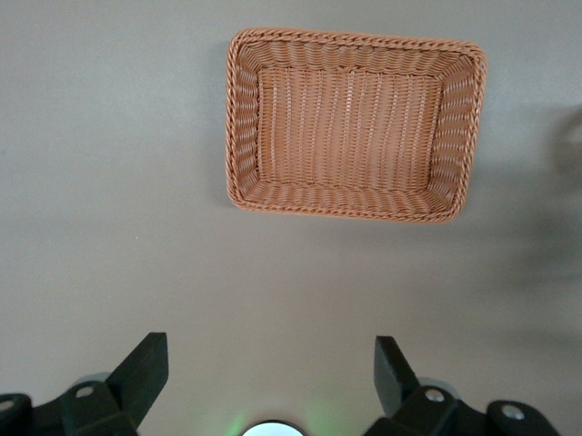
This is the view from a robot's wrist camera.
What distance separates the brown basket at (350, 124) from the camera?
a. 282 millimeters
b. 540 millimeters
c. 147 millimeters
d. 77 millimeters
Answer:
b.
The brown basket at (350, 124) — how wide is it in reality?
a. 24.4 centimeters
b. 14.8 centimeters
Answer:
a.
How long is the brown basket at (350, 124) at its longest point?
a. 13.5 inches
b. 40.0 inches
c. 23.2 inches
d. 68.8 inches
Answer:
a.
